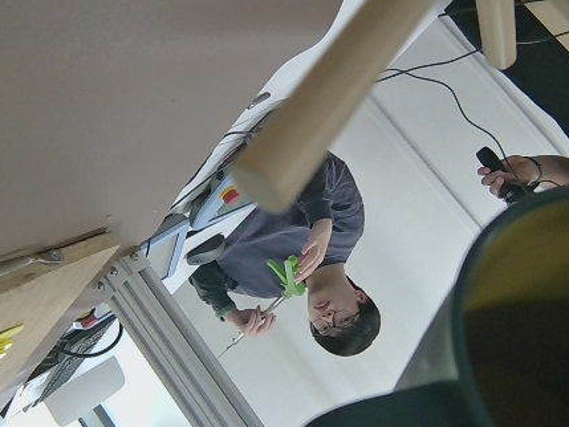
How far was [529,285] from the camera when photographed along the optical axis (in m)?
0.151

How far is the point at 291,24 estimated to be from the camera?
1.437 ft

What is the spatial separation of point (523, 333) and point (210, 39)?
0.275 meters

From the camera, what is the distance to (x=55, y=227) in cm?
47.0

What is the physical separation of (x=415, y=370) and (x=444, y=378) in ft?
0.062

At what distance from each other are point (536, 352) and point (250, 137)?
0.813 metres

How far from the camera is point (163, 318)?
623mm

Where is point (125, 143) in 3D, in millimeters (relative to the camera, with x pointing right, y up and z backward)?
(-110, 48, -424)

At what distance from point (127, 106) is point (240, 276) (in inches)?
60.80

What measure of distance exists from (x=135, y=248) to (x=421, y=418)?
0.562 m

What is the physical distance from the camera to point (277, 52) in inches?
18.36

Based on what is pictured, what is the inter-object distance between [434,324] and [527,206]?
3.1 cm

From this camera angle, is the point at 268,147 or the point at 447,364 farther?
the point at 447,364

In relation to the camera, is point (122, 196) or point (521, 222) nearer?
point (521, 222)

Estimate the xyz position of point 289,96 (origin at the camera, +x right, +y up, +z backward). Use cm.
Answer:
(0.1, 1.7, -8.7)

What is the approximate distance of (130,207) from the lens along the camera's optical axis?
544 millimetres

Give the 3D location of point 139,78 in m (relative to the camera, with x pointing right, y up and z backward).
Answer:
(-0.086, 0.080, -0.363)

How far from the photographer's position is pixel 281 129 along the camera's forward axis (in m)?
0.082

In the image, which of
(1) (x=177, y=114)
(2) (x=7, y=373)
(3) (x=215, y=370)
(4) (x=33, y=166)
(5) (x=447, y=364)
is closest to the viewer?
(5) (x=447, y=364)

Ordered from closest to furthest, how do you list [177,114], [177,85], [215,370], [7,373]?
[177,85]
[177,114]
[215,370]
[7,373]

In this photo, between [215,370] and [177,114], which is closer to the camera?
[177,114]

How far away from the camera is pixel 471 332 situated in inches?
6.45

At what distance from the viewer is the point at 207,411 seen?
610 mm
